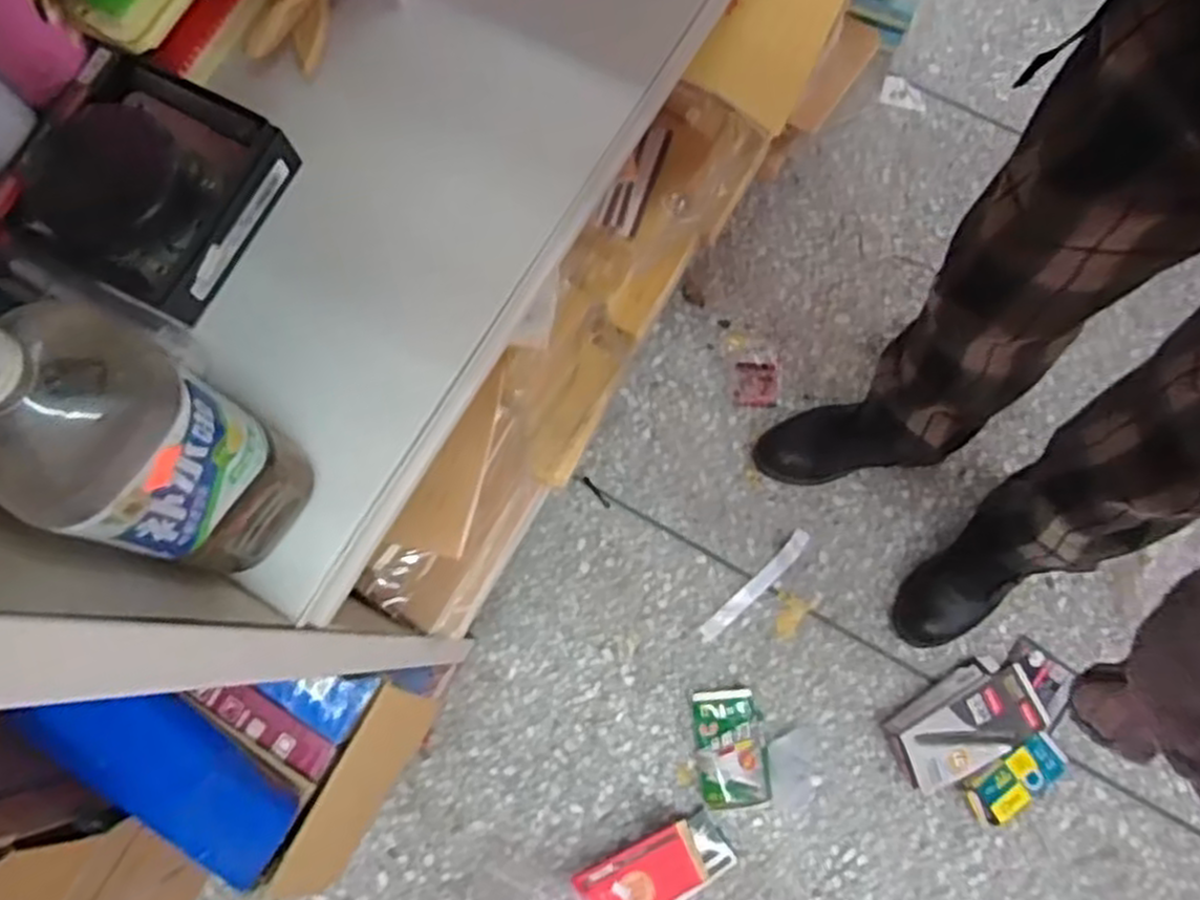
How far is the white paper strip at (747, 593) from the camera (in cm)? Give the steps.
Edge pixels: (808, 534), (703, 642)
True size ~ 19.8 cm
Apparent size = sqrt((808 - 703)**2 + (642 - 534)**2) = 151 px
Focal length ~ 810 px
Distance from the camera = focal length * true size / apparent size = 810 * 19.8 / 151 = 106.2 cm
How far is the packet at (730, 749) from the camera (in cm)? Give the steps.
Edge pixels: (722, 689), (735, 810)
True size ~ 15.1 cm
Apparent size = sqrt((735 - 722)**2 + (810 - 689)**2) = 122 px
Distance from the camera = focal length * true size / apparent size = 810 * 15.1 / 122 = 100.3 cm
